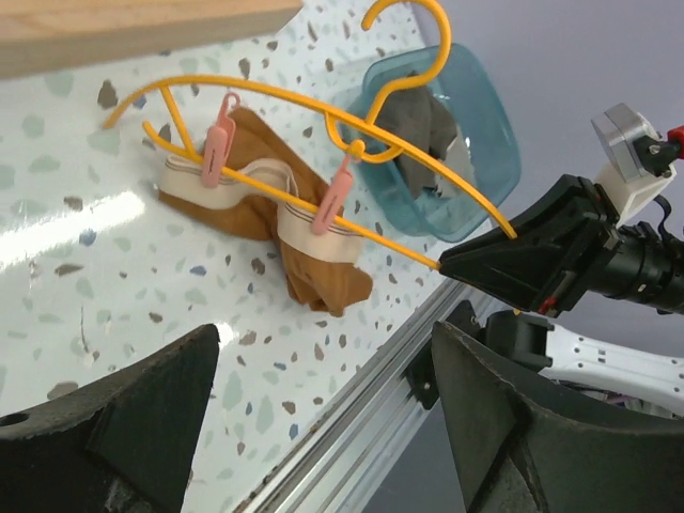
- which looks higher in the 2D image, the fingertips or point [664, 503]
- the fingertips
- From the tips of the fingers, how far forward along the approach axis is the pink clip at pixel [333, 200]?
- 18.8 cm
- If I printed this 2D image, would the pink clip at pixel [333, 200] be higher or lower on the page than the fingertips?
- higher
